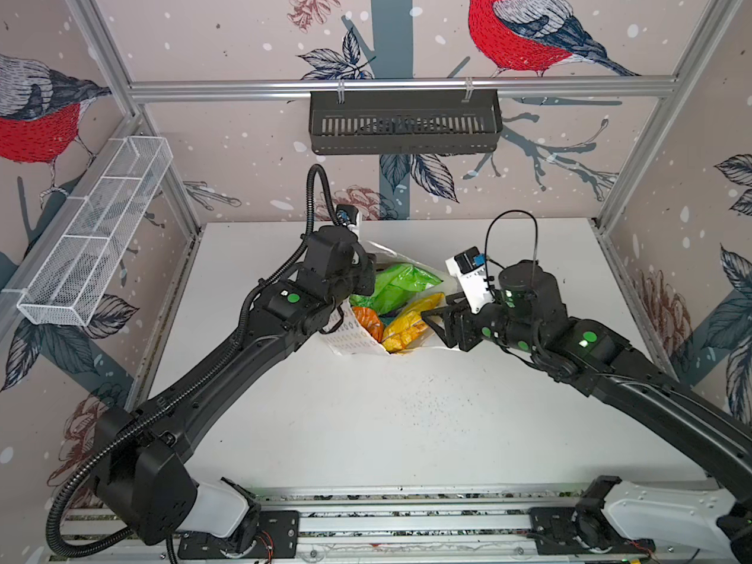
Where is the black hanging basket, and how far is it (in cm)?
(339, 125), 95.0 cm
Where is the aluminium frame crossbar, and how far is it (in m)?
(465, 89), 0.915 m
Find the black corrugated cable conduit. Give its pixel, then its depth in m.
(177, 402), 0.434 m
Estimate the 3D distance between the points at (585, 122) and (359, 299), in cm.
71.0
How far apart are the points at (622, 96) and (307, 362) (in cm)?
93.4
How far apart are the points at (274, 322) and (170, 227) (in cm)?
80.0
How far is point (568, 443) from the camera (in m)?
0.84
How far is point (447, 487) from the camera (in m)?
0.81
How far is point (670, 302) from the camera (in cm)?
99.1
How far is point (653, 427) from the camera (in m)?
0.47
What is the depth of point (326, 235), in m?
0.59
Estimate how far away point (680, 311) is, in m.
0.95
